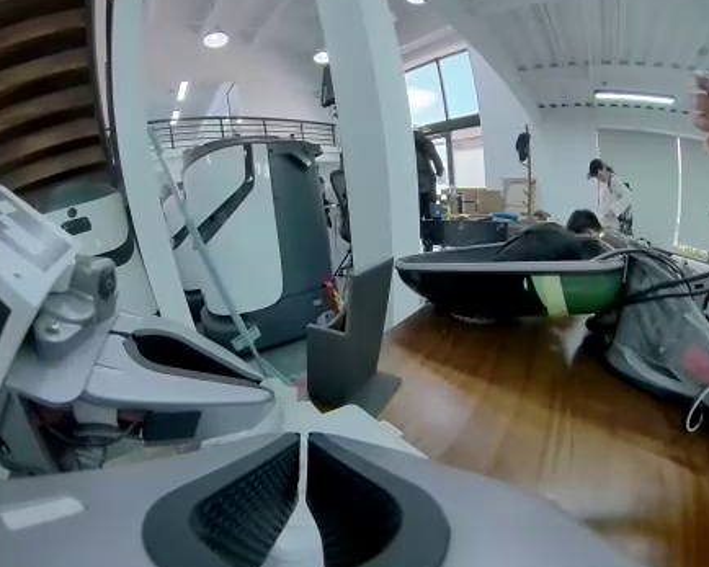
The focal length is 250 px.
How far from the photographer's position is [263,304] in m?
1.105

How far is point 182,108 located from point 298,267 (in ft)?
19.776

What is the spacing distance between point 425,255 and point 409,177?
0.537m

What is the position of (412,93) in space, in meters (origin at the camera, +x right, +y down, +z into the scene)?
(1.654, -4.870, 5.737)

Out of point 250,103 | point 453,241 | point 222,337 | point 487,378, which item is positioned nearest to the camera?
point 487,378

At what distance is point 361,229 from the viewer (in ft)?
3.600

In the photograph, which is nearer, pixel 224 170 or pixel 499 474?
pixel 499 474

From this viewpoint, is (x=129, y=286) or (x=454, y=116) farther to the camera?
(x=454, y=116)

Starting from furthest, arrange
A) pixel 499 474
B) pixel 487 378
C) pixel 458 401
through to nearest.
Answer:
pixel 487 378 → pixel 458 401 → pixel 499 474

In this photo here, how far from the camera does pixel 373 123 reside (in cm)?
89.6

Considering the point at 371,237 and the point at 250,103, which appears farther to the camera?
the point at 250,103

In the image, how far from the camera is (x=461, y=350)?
0.368 metres

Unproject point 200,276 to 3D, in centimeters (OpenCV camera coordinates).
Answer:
(-81.0, -5.1, 114.5)

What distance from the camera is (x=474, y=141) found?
514.8 centimetres

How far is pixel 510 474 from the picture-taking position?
16.8cm

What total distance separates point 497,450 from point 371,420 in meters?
0.130

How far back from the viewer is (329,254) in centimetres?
131.0

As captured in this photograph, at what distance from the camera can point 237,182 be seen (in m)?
0.971

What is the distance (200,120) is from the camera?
4.426 meters

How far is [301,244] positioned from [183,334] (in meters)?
1.090

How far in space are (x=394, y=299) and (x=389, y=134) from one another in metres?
0.660

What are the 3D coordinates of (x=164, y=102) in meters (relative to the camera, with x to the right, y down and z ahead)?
(-3.938, -4.250, 3.883)

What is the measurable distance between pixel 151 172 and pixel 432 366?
0.846 metres
